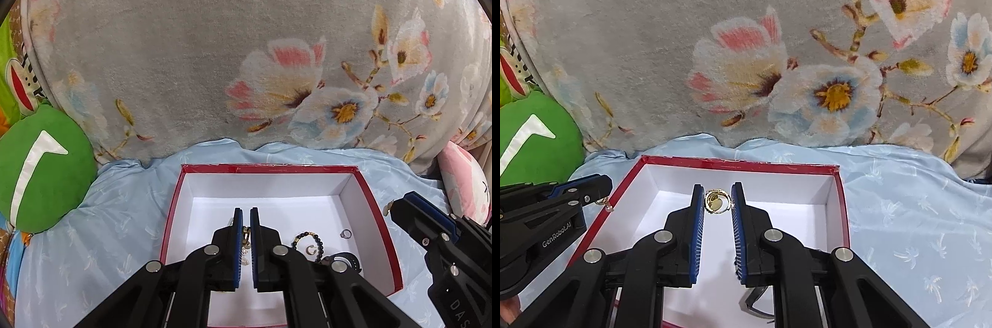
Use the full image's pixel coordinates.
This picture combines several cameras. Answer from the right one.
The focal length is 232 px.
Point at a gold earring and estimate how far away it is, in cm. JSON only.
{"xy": [716, 202], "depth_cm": 12.9}
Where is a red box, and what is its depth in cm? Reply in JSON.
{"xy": [841, 202], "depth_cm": 26.0}
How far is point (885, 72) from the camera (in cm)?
30.5
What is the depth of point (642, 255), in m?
0.06
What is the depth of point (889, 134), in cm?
38.6
